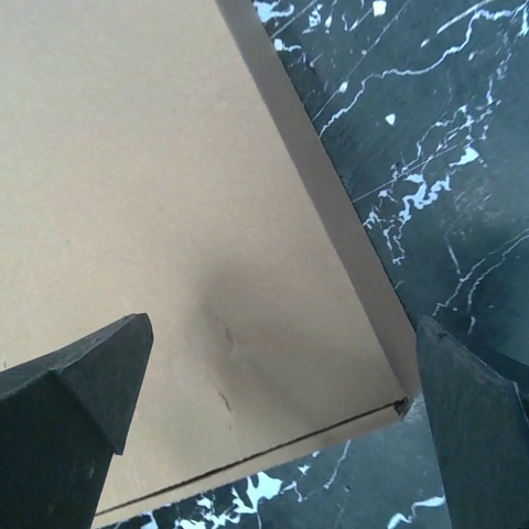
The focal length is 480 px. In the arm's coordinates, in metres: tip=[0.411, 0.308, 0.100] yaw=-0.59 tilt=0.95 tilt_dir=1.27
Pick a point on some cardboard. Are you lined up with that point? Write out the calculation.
Cardboard: at (85, 138)
Spot straight below the gripper: (301, 320)
Gap right in the picture ~ -0.093 m
Gap up in the picture ~ 0.074 m
Picture right, in the arm's axes = (cos(yaw), sin(yaw)) = (cos(-0.59), sin(-0.59)) = (0.831, -0.556)
Picture up, in the arm's axes = (-sin(yaw), cos(yaw)) = (0.556, 0.831)
Move = gap right * picture right + gap up * picture up = -0.093 * (0.831, -0.556) + 0.074 * (0.556, 0.831) = (-0.036, 0.113) m
Goal = tip + move = (0.411, 0.308) + (-0.036, 0.113) = (0.375, 0.421) m
Distance to move = sqrt((-0.036)**2 + 0.113**2) = 0.119 m
Lined up (within 0.02 m)? 0.119 >= 0.02, so no
